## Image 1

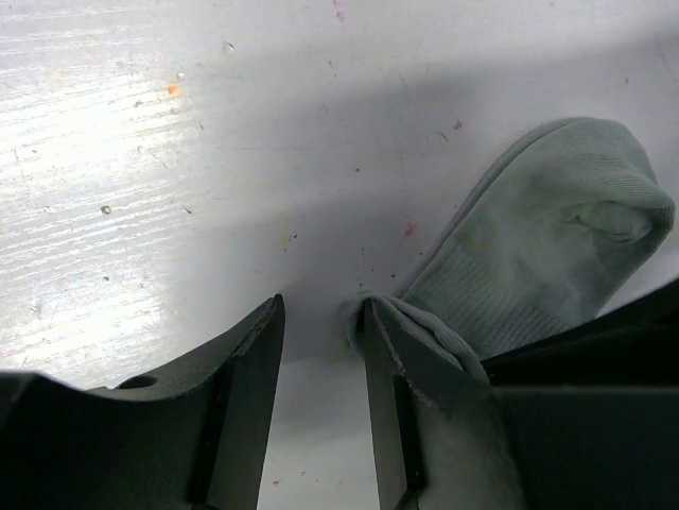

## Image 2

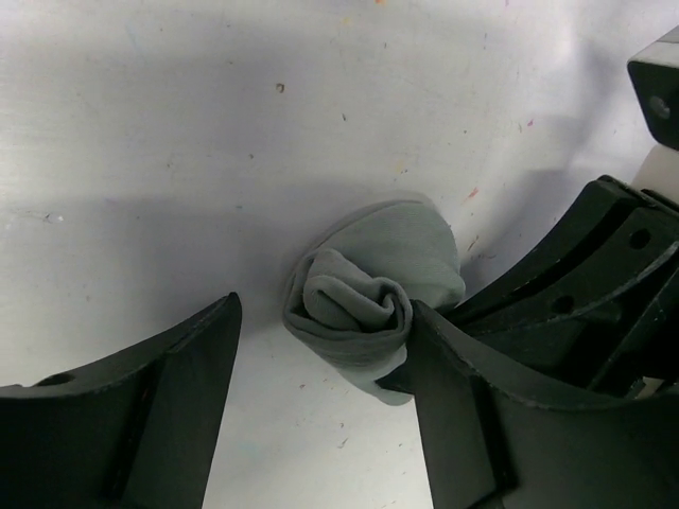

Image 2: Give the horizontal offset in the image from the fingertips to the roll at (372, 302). 18 millimetres right
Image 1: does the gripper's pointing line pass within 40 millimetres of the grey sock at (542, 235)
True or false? false
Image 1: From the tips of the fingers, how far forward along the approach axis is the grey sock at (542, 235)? 31 millimetres
